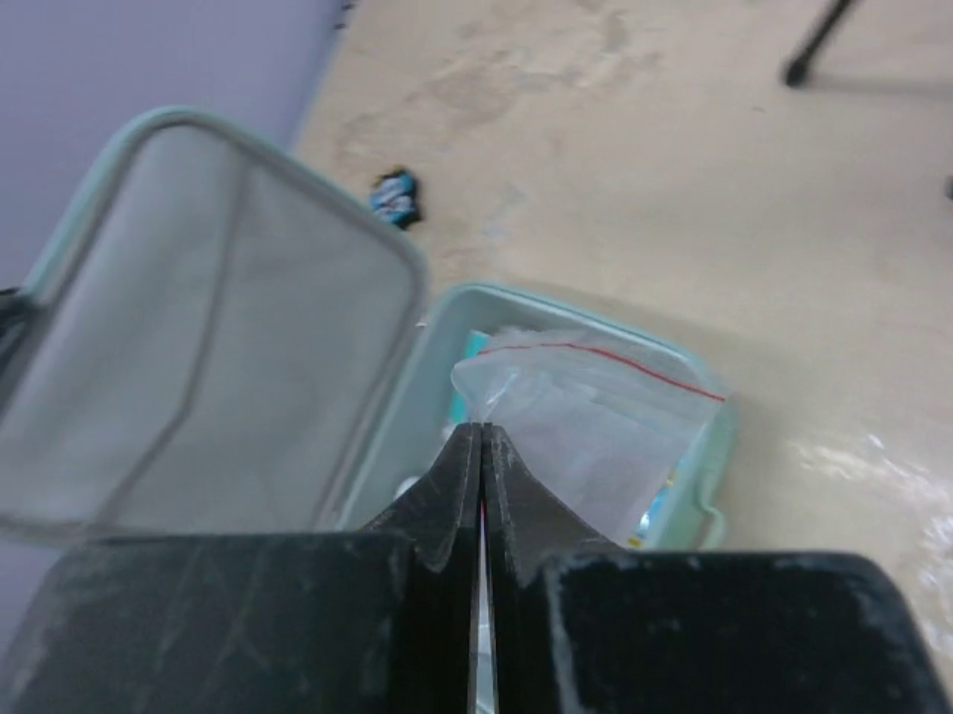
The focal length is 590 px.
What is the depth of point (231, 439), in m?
0.364
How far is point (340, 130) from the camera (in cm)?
69.9
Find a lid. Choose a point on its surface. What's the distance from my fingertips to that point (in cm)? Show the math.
Where the fingertips would meet: at (482, 436), depth ≈ 14.9 cm
Lid: at (194, 387), depth ≈ 34.0 cm
Ahead = object depth − fingertip depth = 34.0 − 14.9 = 19.1 cm
Right of the fingertips ≈ -17.0 cm
Down from the fingertips ≈ -0.6 cm
Distance = √(ahead² + right² + down²) = √(19.1² + (-17.0)² + (-0.6)²) = 25.6 cm
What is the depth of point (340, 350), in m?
0.404
